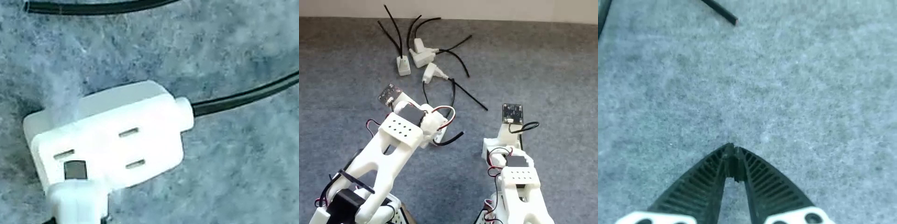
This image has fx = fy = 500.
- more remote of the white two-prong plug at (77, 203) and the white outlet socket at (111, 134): The white outlet socket.
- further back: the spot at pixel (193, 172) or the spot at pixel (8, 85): The spot at pixel (193, 172).
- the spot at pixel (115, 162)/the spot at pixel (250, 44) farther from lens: The spot at pixel (250, 44).
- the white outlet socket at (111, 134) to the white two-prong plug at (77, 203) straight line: 3.5 centimetres.
